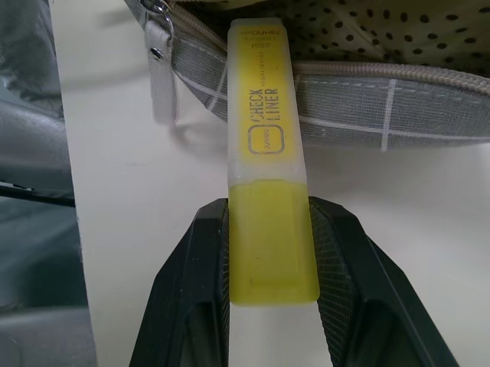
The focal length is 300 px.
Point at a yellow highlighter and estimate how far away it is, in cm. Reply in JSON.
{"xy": [272, 265], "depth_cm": 7.8}
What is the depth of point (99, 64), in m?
0.20
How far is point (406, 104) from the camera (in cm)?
10.3
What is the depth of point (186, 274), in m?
0.06
